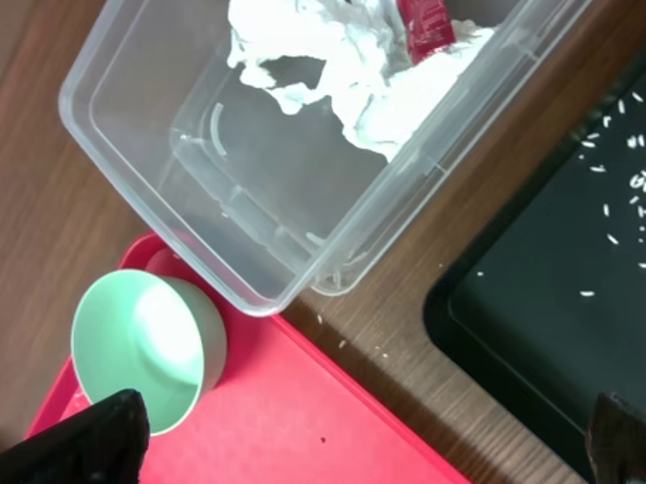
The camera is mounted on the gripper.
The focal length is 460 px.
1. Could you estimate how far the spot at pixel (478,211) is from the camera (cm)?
About 28 centimeters
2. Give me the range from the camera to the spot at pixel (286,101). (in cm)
About 32 centimeters
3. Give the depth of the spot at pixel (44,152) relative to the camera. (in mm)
About 433 millimeters
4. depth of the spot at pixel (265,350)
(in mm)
About 347 millimeters
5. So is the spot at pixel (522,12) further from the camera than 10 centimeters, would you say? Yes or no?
Yes
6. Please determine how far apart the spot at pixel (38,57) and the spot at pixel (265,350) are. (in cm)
About 33 centimeters
